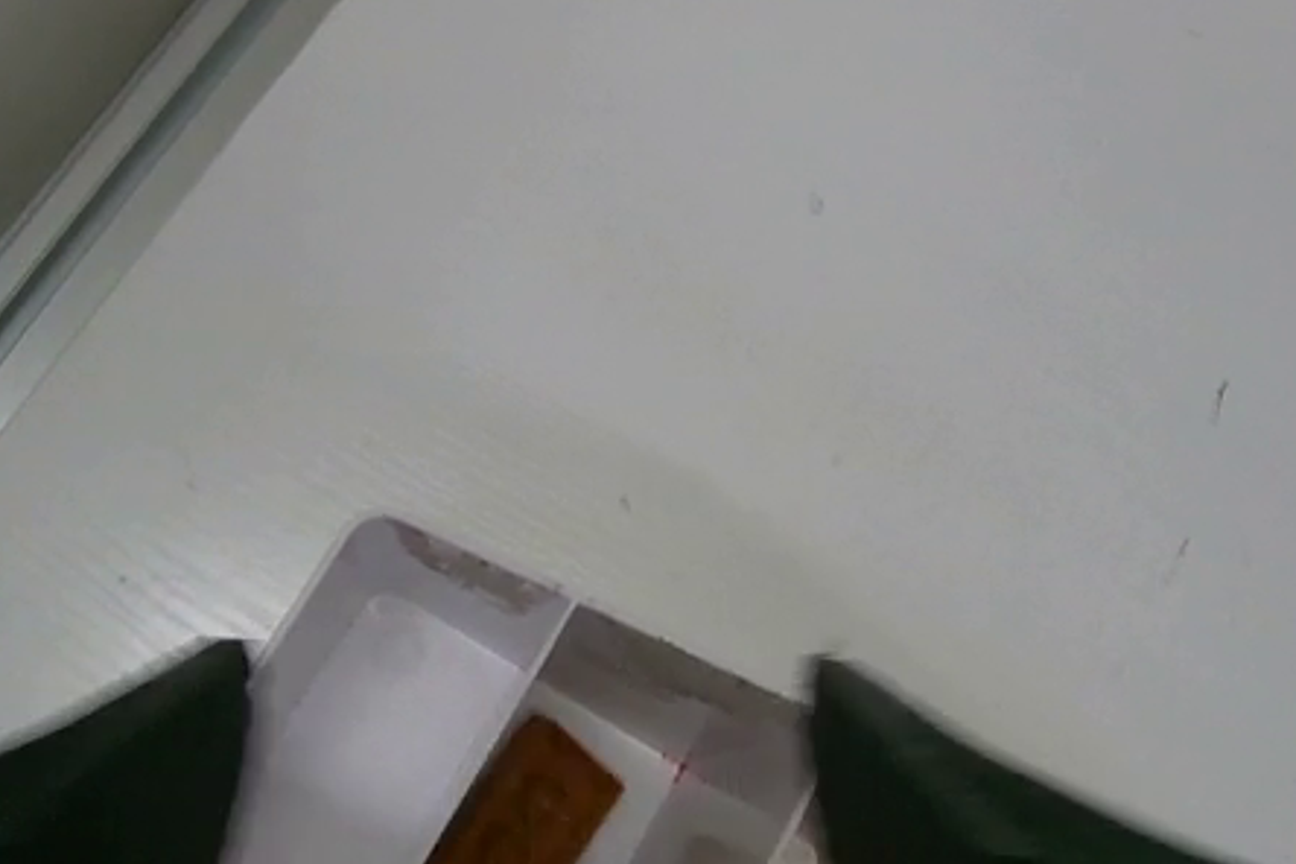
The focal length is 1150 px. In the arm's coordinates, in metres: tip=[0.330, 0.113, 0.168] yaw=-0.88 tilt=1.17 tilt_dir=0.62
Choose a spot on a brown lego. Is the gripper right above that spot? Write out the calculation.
Brown lego: pixel (506, 853)
Spot straight below the gripper: (444, 776)
Error right in the image ≈ 0.016 m
Error up in the image ≈ -0.018 m
Image right, in the arm's axes = (cos(yaw), sin(yaw)) = (cos(-0.88), sin(-0.88)) = (0.637, -0.771)
Image up, in the arm's axes = (-sin(yaw), cos(yaw)) = (0.771, 0.637)
Move = error right × image right + error up × image up = 0.016 × (0.637, -0.771) + (-0.018) × (0.771, 0.637) = (-0.004, -0.024) m
Goal = tip + move = (0.330, 0.113) + (-0.004, -0.024) = (0.326, 0.089) m
Length of the move = √((-0.004)² + (-0.024)²) = 0.024 m
Lined up (within 0.02 m)? 0.024 ≥ 0.02, so no
